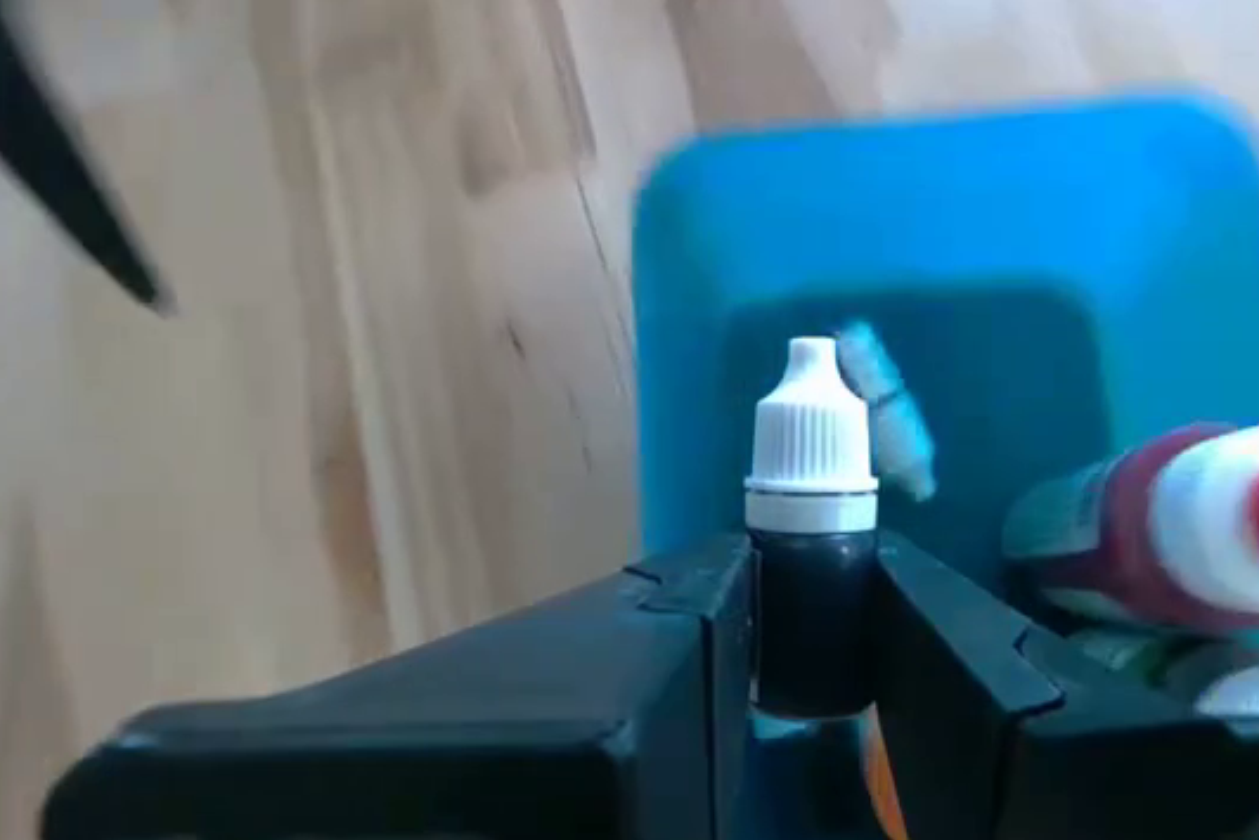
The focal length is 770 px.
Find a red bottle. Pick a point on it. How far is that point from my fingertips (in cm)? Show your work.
Where the fingertips would meet: pixel (816, 558), depth ≈ 10.9 cm
Red bottle: pixel (1234, 528), depth ≈ 11.0 cm
Forward = object depth - fingertip depth = 11.0 - 10.9 = 0.1 cm
Right of the fingertips ≈ 6.1 cm
Down from the fingertips ≈ -0.4 cm
Total distance = sqrt(forward^2 + right^2 + down^2) = sqrt(0.1^2 + 6.1^2 + (-0.4)^2) = 6.1 cm
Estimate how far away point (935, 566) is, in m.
0.092
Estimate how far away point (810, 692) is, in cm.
9.1
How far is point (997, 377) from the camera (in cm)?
21.3
